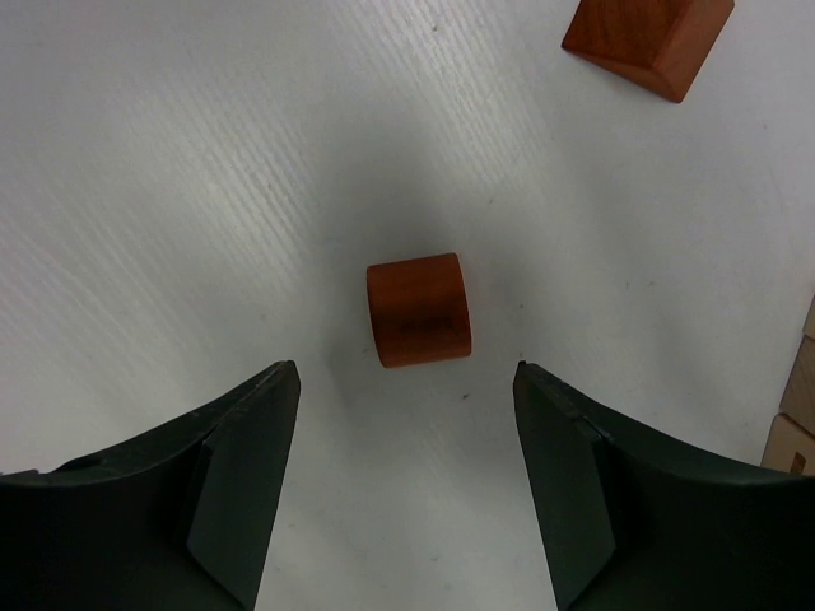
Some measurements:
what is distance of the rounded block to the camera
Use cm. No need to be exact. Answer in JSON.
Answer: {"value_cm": 15}
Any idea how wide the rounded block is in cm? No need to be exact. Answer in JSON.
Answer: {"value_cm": 3}
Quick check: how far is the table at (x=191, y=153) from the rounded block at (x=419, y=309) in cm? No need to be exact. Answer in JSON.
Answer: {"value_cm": 8}
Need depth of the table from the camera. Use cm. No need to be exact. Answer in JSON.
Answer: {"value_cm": 15}
